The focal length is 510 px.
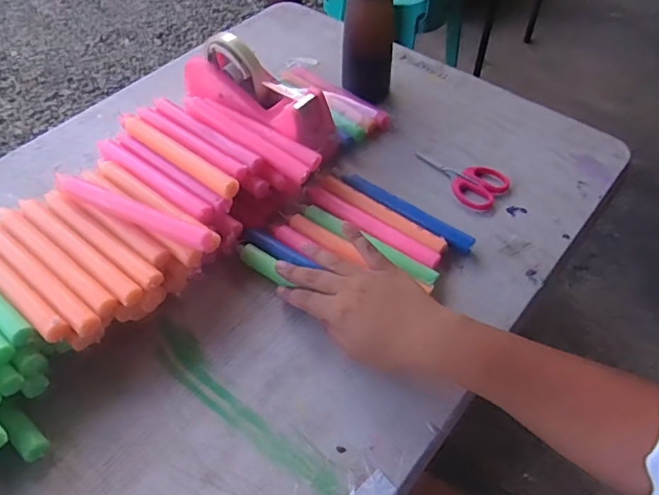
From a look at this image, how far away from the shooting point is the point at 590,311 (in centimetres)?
130.0

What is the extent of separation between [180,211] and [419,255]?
22.9cm

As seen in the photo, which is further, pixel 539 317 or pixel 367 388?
pixel 539 317

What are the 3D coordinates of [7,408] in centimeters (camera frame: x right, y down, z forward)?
(-25.9, 12.9, 41.3)

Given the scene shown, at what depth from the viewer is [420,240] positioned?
50.9 centimetres

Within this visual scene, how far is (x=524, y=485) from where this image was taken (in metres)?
1.040

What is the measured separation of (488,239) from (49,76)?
1.807 meters

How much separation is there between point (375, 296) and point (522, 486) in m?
0.846

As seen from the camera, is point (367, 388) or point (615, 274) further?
point (615, 274)

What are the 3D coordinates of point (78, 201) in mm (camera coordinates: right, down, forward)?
(-234, -43, 478)

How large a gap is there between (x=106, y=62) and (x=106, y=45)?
0.329 ft

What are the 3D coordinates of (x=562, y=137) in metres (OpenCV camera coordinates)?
(0.284, -0.134, 0.626)

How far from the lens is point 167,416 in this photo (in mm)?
425

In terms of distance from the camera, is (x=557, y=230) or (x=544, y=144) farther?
(x=544, y=144)

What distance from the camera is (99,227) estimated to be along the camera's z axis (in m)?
0.463

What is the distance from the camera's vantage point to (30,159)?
1.979ft

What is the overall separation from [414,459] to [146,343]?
9.94 inches

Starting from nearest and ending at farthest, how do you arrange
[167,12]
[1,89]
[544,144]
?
[544,144] → [1,89] → [167,12]

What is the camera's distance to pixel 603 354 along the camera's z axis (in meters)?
1.249

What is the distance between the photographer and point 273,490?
391 millimetres

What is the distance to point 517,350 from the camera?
38.7 cm

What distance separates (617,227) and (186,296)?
1350 millimetres

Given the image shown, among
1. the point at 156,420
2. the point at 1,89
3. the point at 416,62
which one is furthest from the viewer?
the point at 1,89
